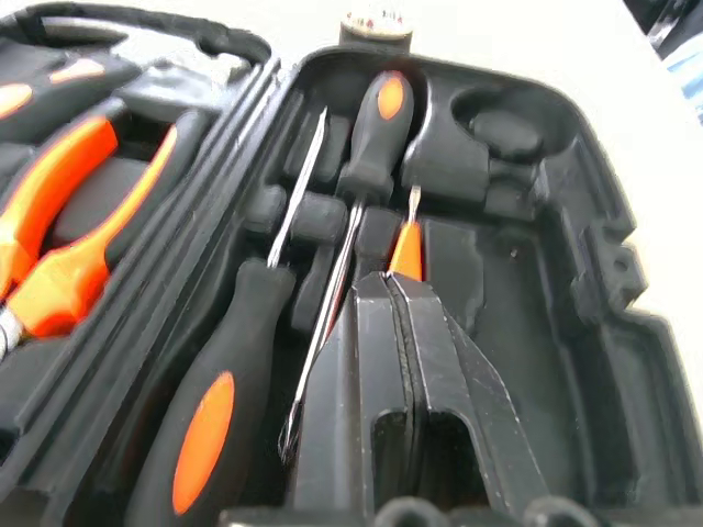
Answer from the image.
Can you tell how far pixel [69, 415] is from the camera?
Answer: approx. 9.8 cm
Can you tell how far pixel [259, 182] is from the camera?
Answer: approx. 15.8 cm
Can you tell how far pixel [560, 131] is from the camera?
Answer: approx. 20.4 cm
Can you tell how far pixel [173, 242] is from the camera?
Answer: approx. 13.2 cm
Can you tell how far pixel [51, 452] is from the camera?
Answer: approx. 9.3 cm
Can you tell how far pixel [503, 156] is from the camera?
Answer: approx. 19.4 cm
